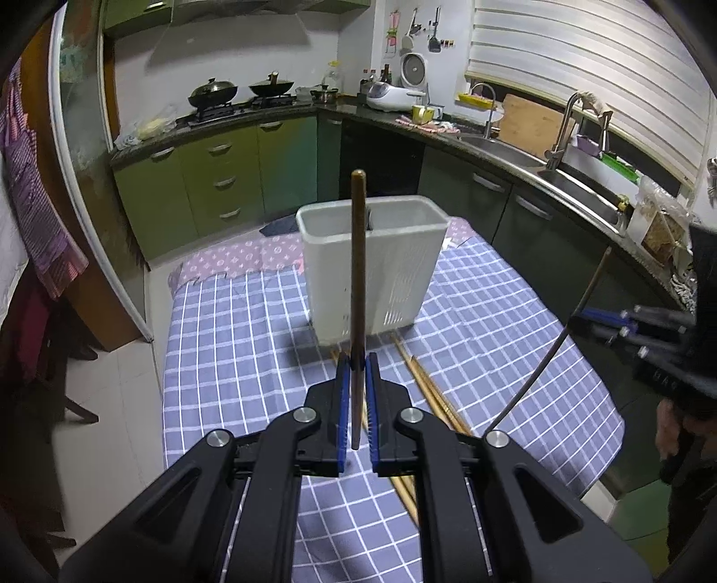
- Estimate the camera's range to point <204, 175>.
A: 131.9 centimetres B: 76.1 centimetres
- A
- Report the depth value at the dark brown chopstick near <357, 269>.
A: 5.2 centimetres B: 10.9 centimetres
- B
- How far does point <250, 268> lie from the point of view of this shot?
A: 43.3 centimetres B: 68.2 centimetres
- A
